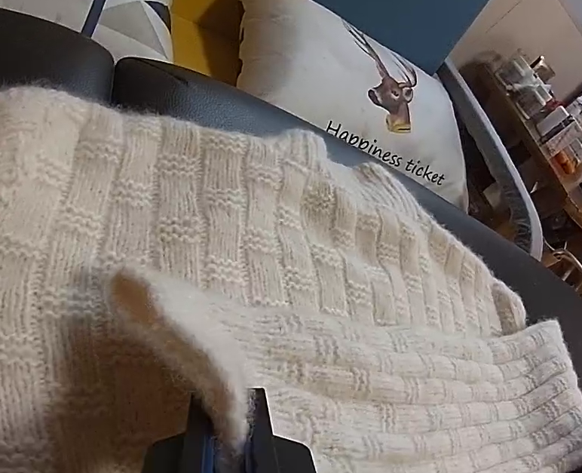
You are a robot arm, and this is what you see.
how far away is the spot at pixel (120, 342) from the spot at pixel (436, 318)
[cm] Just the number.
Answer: 21.0
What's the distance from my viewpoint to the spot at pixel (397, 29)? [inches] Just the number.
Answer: 32.8
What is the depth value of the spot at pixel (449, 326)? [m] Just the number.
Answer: 0.293
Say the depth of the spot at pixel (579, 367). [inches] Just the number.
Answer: 20.0
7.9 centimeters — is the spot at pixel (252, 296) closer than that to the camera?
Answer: Nope
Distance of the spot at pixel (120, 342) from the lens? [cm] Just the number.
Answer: 13.8
